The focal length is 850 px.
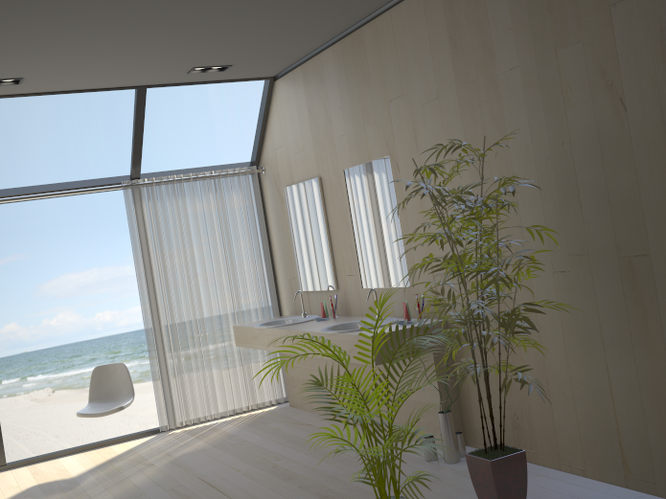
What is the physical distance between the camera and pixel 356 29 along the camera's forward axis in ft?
18.5

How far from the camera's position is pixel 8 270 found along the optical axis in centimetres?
1613

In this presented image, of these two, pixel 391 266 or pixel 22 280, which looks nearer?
pixel 391 266

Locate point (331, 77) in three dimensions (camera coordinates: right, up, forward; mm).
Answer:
(-15, 1236, 6059)

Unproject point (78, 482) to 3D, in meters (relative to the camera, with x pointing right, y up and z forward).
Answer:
(-1.74, -1.58, 5.73)

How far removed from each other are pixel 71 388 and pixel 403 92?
13.1 meters

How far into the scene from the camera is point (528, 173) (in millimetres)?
4345

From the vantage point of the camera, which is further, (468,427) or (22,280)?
(22,280)

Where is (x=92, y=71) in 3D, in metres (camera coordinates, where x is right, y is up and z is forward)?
(-1.64, 1.22, 5.70)

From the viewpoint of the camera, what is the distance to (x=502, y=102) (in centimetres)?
444

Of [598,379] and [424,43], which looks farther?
[424,43]

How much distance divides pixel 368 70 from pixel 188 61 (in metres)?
1.29

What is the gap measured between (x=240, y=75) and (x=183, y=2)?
6.92 feet

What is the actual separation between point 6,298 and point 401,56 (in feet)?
42.5

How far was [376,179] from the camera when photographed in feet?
18.8

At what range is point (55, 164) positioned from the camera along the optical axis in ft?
54.2

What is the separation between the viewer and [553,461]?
4516 millimetres

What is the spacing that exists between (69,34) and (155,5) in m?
0.61

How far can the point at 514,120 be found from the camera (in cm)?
438

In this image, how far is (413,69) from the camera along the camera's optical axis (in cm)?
512

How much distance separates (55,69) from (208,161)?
38.7ft

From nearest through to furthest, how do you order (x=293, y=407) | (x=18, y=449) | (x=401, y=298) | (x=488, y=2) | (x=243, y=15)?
(x=488, y=2) < (x=243, y=15) < (x=401, y=298) < (x=293, y=407) < (x=18, y=449)

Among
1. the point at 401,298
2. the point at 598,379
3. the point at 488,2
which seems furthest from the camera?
the point at 401,298
